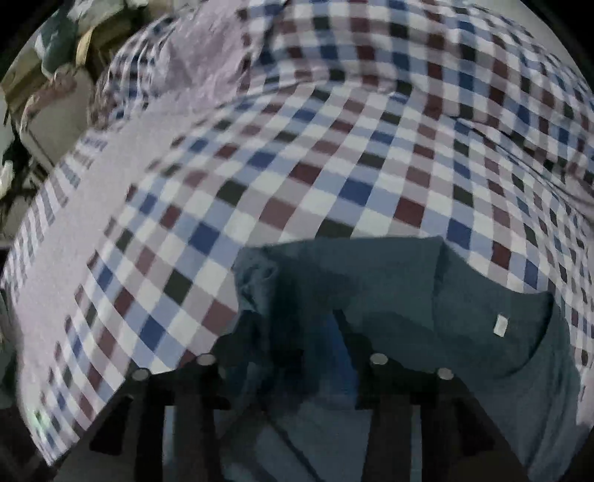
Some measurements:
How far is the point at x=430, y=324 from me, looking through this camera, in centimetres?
Approximately 12.2 centimeters.
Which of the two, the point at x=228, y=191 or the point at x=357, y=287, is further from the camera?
The point at x=228, y=191 is more distant.
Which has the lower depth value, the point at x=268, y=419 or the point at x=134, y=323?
The point at x=268, y=419, by the look of it.
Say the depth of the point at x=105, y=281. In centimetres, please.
Roughly 16.3 centimeters from the viewpoint.
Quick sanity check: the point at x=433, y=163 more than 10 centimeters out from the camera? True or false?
True.
